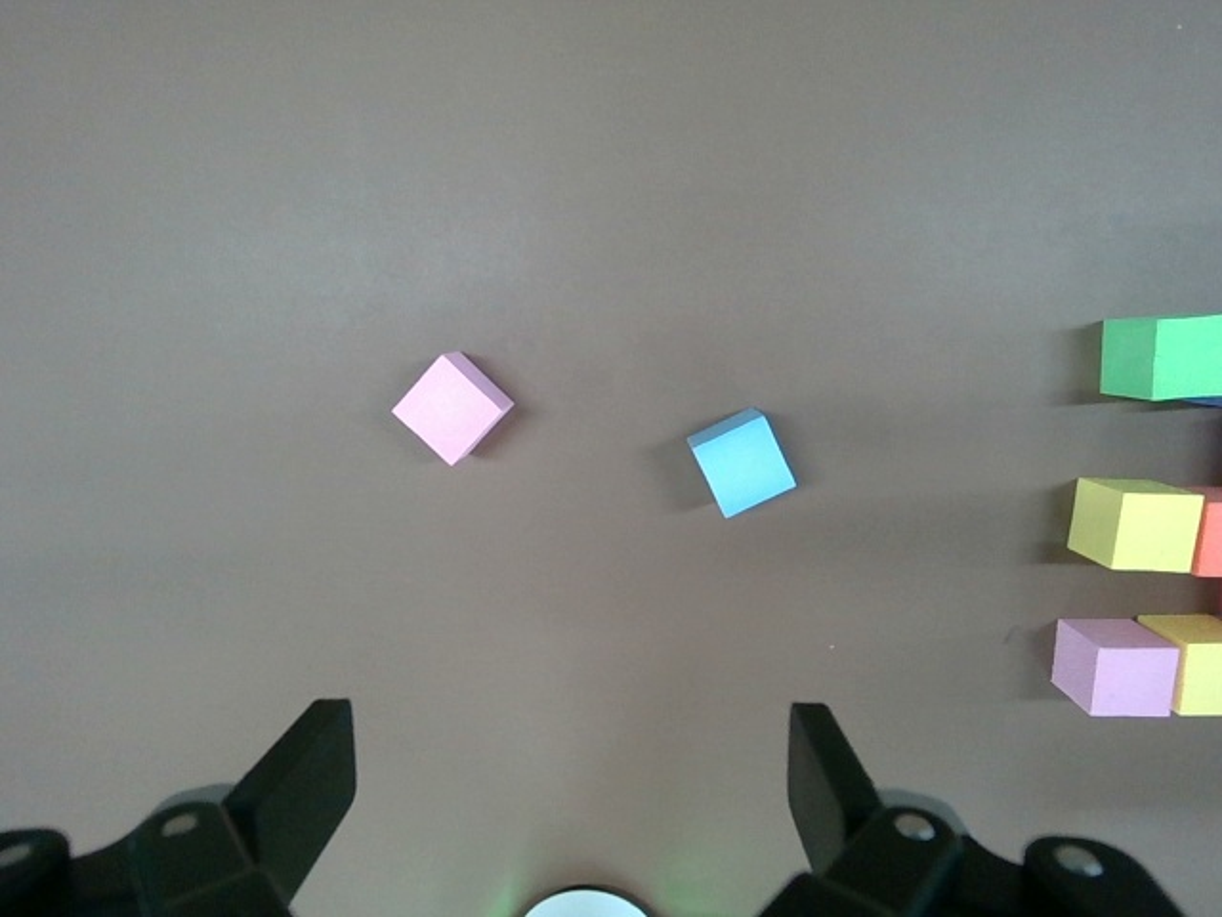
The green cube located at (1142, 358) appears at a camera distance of 55 cm.
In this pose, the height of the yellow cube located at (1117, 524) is 7 cm.
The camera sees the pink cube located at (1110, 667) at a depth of 58 cm.
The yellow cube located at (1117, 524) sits 56 cm from the camera.
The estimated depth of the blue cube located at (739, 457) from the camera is 56 cm.
